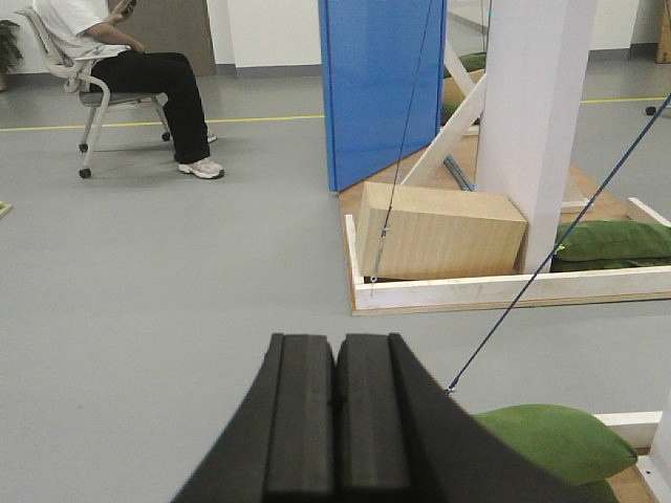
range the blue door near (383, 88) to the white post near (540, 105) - 3.6 ft.
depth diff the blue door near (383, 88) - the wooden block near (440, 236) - 2.8 ft.
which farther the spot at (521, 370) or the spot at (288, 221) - The spot at (288, 221).
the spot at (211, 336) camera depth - 5.1 ft.
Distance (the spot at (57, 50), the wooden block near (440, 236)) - 7.0 ft.
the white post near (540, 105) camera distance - 4.8 ft.
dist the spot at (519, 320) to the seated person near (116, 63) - 7.1 ft.
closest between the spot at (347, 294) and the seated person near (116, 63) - The spot at (347, 294).
